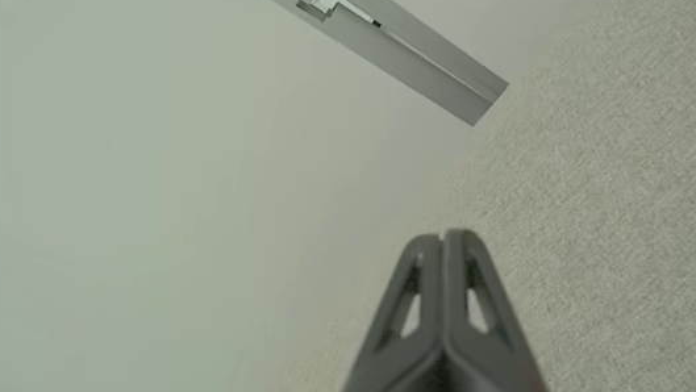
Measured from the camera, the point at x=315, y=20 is 75 centimeters away.
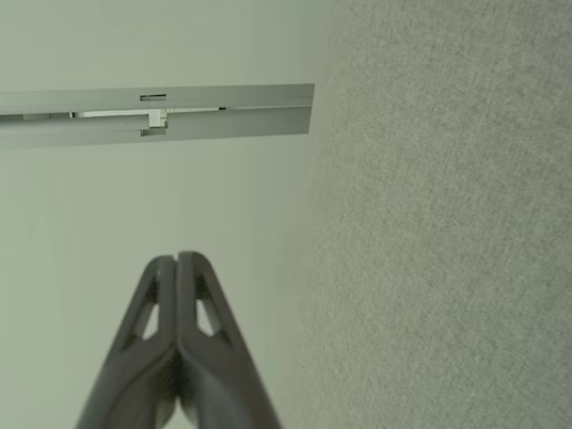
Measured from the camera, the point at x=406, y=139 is 27 centimeters away.
